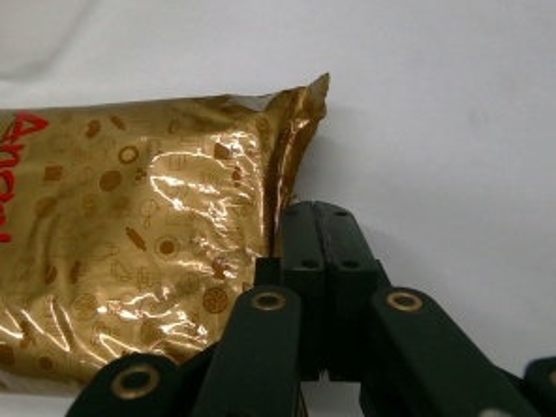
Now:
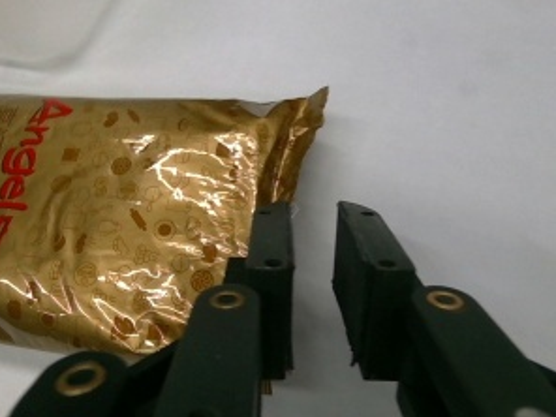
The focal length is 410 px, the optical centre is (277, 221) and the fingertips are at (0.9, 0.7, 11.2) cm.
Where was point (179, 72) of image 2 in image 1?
[161, 78]
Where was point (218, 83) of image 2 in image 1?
[207, 83]
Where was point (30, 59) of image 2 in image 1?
out of view
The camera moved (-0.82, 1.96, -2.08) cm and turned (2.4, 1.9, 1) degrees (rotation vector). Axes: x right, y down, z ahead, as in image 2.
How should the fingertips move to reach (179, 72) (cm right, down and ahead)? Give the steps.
Same point in image 1: (161, 78)
Lens distortion: small
Without the rotation = (161, 78) rotated by (-2.4, -1.9, -1) degrees = (146, 98)
Parallax in x = 146 − 179 = -33 px
Pixels from centre = 146 − 277 = -131 px
Depth = (focal length × move right − pixels from centre × move ahead) / parallax = (410 × (-0.82) − (-131) × (-2.08)) / (-33) = (-336.2 − 272.48) / (-33) = -608.68 / (-33) = 18.4 cm
Right of the camera = (x − centre x) × depth / focal length = (179 − 277) × 18.4 / 410 = -4.4 cm
Down from the camera = (y − centre y) × depth / focal length = (72 − 221) × 18.4 / 410 = -6.7 cm
From the fingertips = (right, down, depth) − fingertips = (-4.4, -6.7, 18.4) − (0.9, 0.7, 11.2) = (-5.3, -7.4, 7.2) cm
Would closing now pinch that exact spot? no
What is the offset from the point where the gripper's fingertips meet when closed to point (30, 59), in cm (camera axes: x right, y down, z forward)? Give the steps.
Same point in image 1: out of view, so can't triangulate
Estimated depth ≈ 17.8 cm
Right of the camera = (x − centre x) × depth / focal length = (30 − 277) × 17.8 / 410 = -10.7 cm
Down from the camera = (y − centre y) × depth / focal length = (59 − 221) × 17.8 / 410 = -7.0 cm
From the fingertips = (right, down, depth) − fingertips = (-10.7, -7.0, 17.8) − (0.9, 0.7, 11.2) = (-11.6, -7.7, 6.6) cm
Would closing now pinch that exact spot? no
